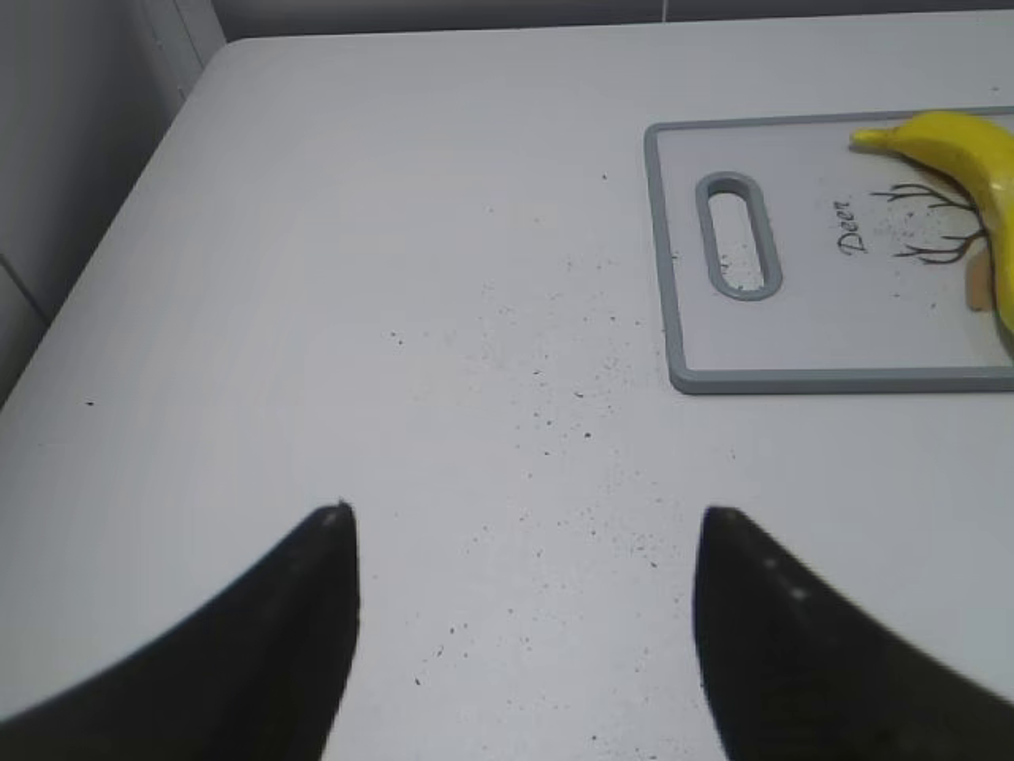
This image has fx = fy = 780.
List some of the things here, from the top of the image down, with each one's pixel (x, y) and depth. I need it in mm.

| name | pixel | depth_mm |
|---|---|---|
| yellow banana | [975, 151] | 454 |
| gray cutting board | [837, 309] | 425 |

